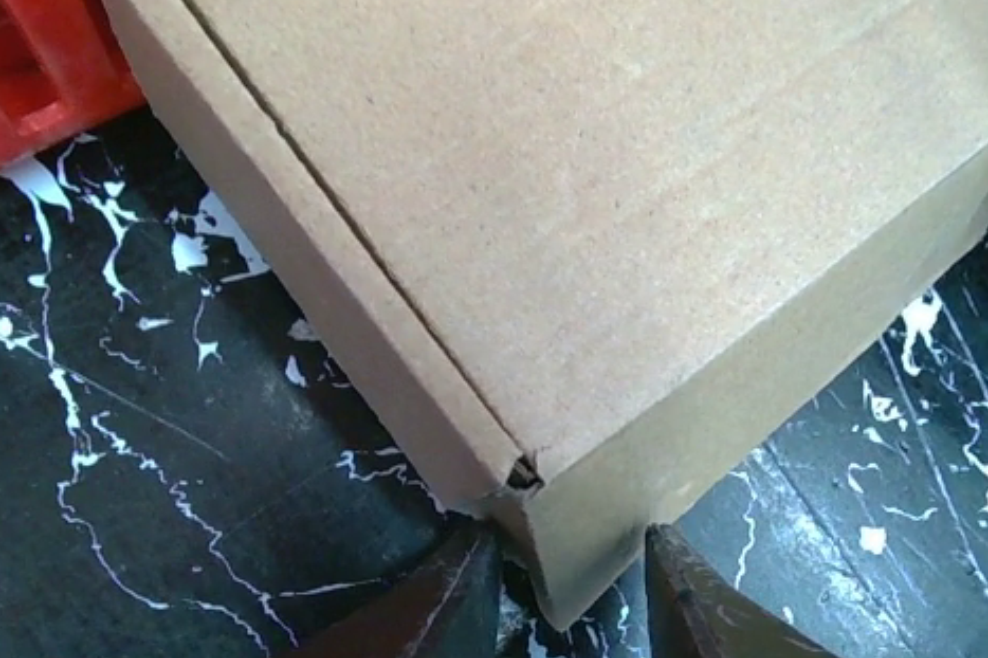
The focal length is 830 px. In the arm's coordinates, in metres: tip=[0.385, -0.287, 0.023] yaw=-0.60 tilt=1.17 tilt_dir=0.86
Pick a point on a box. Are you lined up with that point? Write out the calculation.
Box: pixel (593, 187)
Where the gripper would land, going straight down: (570, 546)
Error right in the image ≈ -0.009 m, after correcting for the viewing angle (in raw pixels, the point is right of the landing spot)
Error up in the image ≈ 0.045 m
Image right, in the arm's axes = (cos(yaw), sin(yaw)) = (cos(-0.60), sin(-0.60)) = (0.825, -0.565)
Image up, in the arm's axes = (-sin(yaw), cos(yaw)) = (0.565, 0.825)
Move = error right × image right + error up × image up = -0.009 × (0.825, -0.565) + 0.045 × (0.565, 0.825) = (0.018, 0.042) m
Target = tip + move = (0.385, -0.287) + (0.018, 0.042) = (0.403, -0.245) m
Distance to move = √(0.018² + 0.042²) = 0.046 m
Lined up (within 0.02 m)? 0.046 ≥ 0.02, so no
